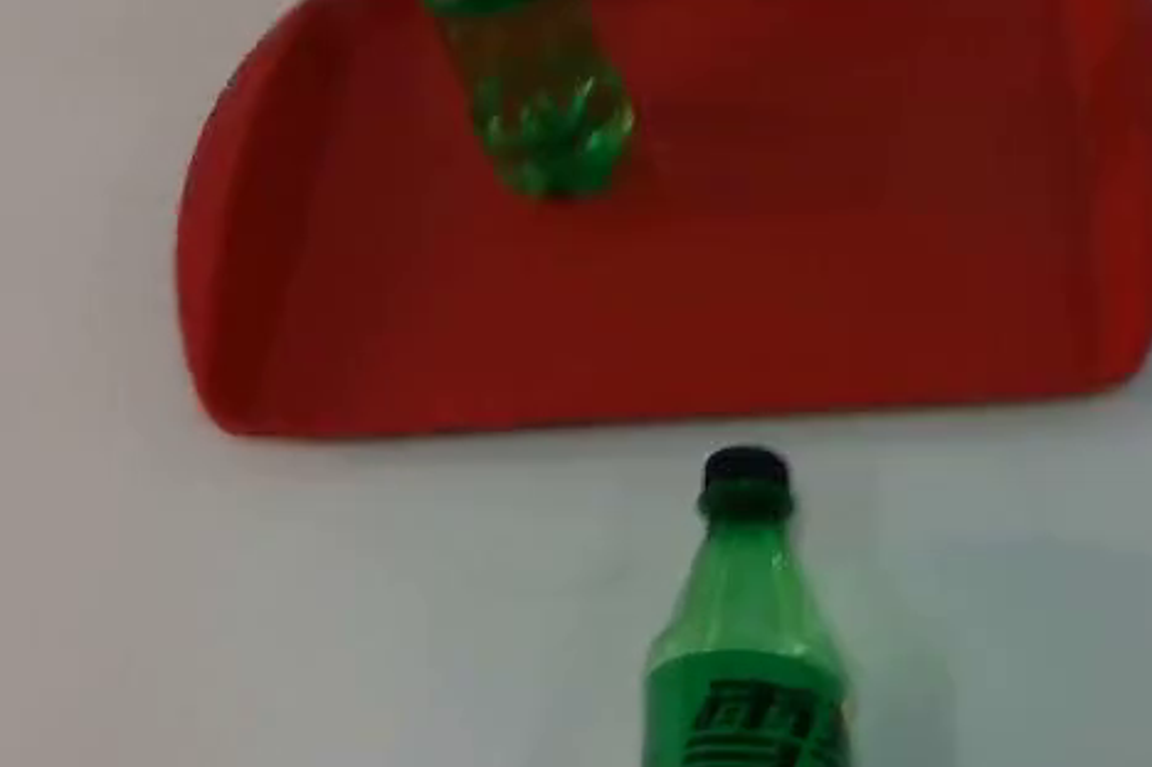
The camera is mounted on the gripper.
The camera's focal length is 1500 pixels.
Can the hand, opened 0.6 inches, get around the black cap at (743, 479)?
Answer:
no
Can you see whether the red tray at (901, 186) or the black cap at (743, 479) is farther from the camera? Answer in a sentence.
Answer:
The farther one is the red tray.
